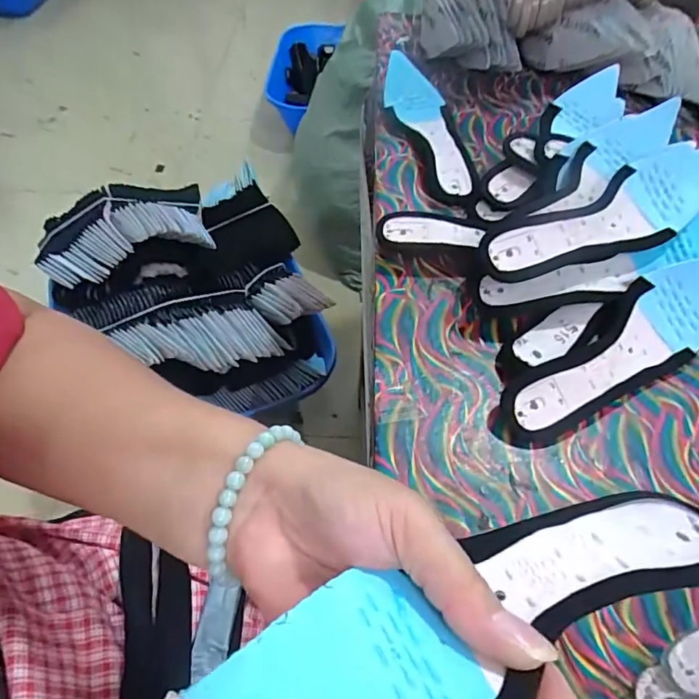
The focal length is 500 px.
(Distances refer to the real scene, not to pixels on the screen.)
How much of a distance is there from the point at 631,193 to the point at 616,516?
12.37 inches

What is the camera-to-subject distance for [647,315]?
1.292 feet

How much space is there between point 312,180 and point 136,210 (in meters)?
0.464

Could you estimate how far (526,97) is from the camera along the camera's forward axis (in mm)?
623

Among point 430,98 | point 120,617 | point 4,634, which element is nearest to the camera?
point 4,634

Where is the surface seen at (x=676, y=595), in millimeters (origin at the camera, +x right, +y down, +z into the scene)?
(196, 147, 294)

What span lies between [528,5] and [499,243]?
14.84 inches

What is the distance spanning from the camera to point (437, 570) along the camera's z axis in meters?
0.174

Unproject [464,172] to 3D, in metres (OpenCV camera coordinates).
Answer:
(0.119, -0.183, 0.524)

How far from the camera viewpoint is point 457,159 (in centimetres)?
53.3

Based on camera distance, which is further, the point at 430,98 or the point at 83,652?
the point at 430,98

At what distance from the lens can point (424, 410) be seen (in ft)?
1.201

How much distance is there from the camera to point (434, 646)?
0.551ft

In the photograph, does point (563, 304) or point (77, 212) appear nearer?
point (563, 304)

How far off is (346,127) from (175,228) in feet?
1.839

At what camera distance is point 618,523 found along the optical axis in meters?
0.220

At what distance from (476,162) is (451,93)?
15.8 cm

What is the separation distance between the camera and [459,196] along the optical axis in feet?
1.675

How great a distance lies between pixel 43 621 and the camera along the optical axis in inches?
12.20

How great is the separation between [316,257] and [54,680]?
120.6 cm

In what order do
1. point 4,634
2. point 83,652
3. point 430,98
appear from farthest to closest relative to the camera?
point 430,98
point 83,652
point 4,634

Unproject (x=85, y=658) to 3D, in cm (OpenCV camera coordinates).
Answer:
(-16.3, 19.2, 31.2)

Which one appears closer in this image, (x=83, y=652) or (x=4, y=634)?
(x=4, y=634)
